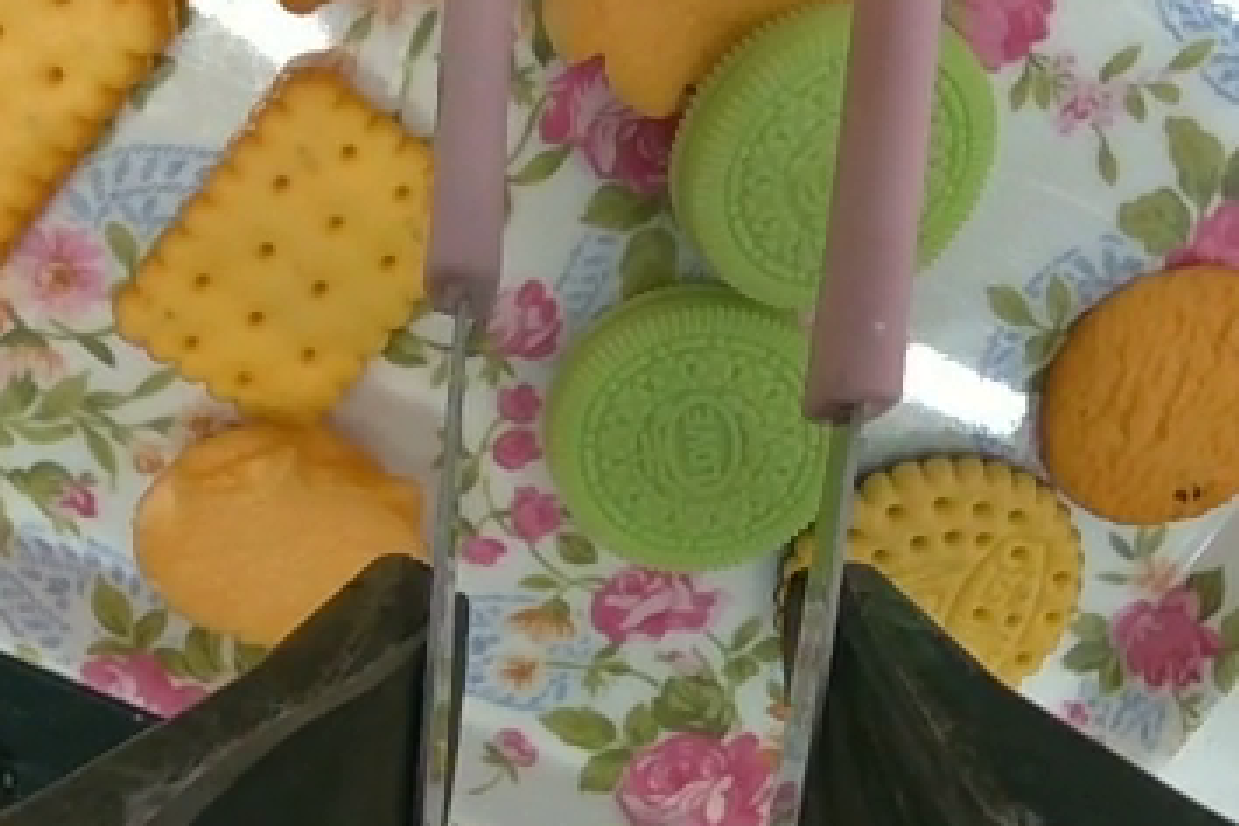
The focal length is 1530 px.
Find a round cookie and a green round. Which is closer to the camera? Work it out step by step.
Round cookie: pixel (1177, 372), depth ≈ 22.7 cm
Green round: pixel (764, 117), depth ≈ 19.1 cm
Comparison: 19.1 < 22.7
Answer: green round
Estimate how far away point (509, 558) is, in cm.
23.7
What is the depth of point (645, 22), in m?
0.19
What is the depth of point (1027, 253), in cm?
22.4
